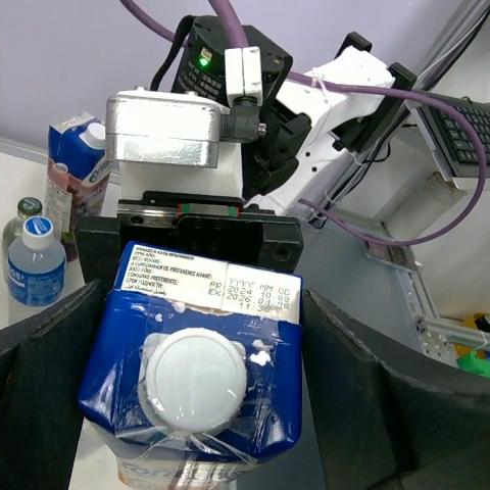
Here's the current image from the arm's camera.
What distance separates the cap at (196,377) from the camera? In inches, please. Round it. 4 inches
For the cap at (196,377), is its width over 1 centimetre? Yep
